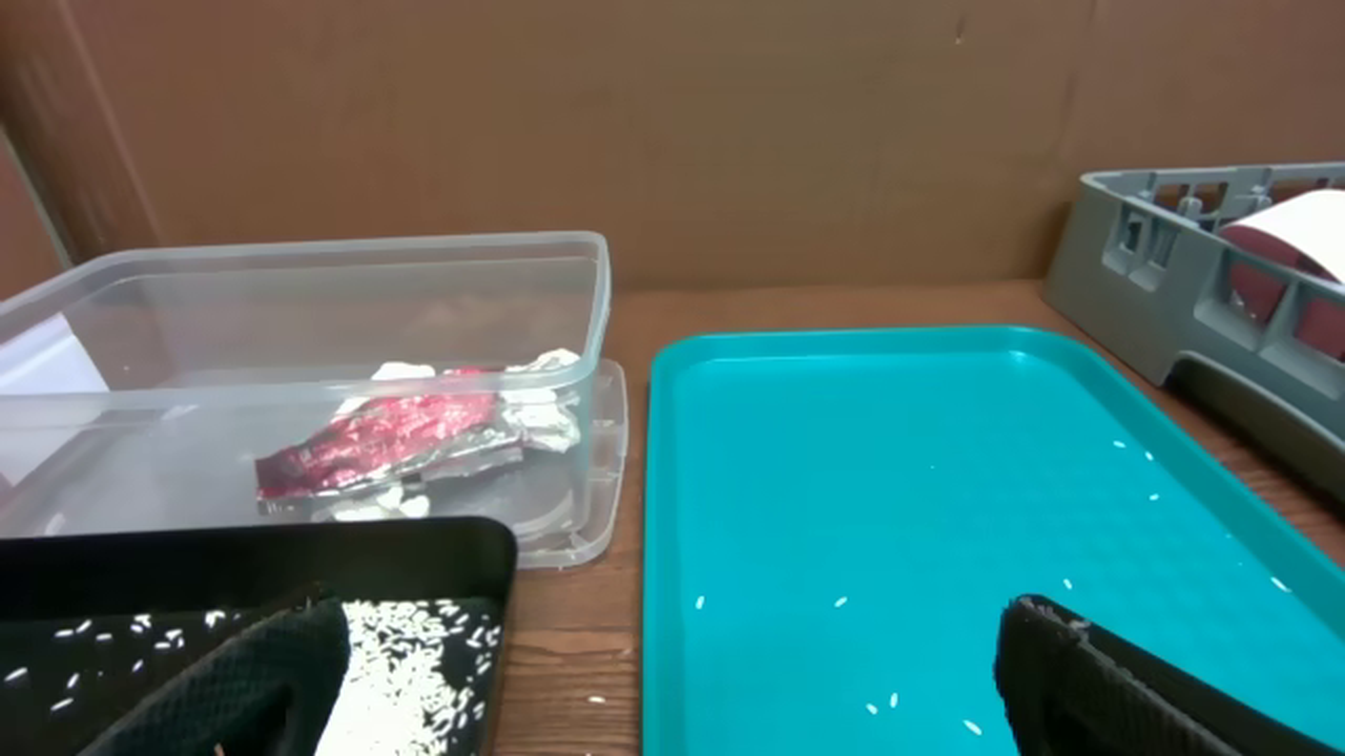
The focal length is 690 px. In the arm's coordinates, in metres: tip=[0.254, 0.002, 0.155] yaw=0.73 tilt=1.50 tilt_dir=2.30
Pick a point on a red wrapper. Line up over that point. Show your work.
Red wrapper: at (358, 452)
Going straight down, the gripper lands: below the picture
Gap right in the picture ~ -0.147 m
Gap up in the picture ~ 0.192 m
Picture right, in the arm's axes = (cos(yaw), sin(yaw)) = (cos(0.73), sin(0.73)) = (0.745, 0.667)
Picture up, in the arm's axes = (-sin(yaw), cos(yaw)) = (-0.667, 0.745)
Move = gap right * picture right + gap up * picture up = -0.147 * (0.745, 0.667) + 0.192 * (-0.667, 0.745) = (-0.238, 0.045) m
Goal = tip + move = (0.254, 0.002) + (-0.238, 0.045) = (0.016, 0.047) m
Distance to move = sqrt((-0.238)**2 + 0.045**2) = 0.242 m
Lined up to begin with (within 0.02 m)? 0.242 >= 0.02, so no
